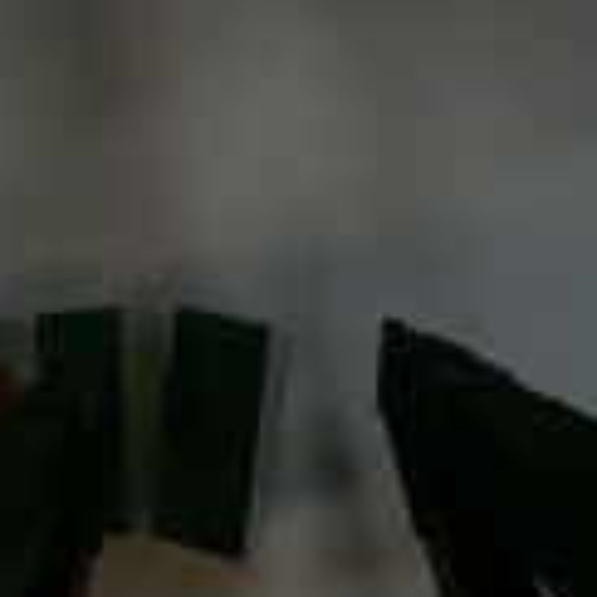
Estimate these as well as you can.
What's the z-distance of the point at (364, 526) from the camera (centimeters)? Answer in JSON. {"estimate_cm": 18.8}
At what distance from the camera does the point at (330, 212) appear (centimeters)? Answer in JSON. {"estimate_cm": 19.1}
depth of the point at (144, 315)
I need it in centimeters. Answer in JSON. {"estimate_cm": 19.2}
what is distance of the point at (66, 17) to the camera
I need it in centimeters. Answer in JSON. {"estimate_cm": 19.6}
Guess how far the point at (584, 281) is from the lens. I need it in centimeters. Answer in JSON. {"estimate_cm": 18.8}
Is the point at (291, 389) out past 30 cm from the camera? Answer in JSON. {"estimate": false}
Camera-to-point at (31, 46) range (centimeters)? Answer in JSON. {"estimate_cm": 19.6}
Judging from the image, how far is the point at (330, 212) from the point at (66, 17) (centimeters)? Answer in JSON. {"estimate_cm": 8.0}
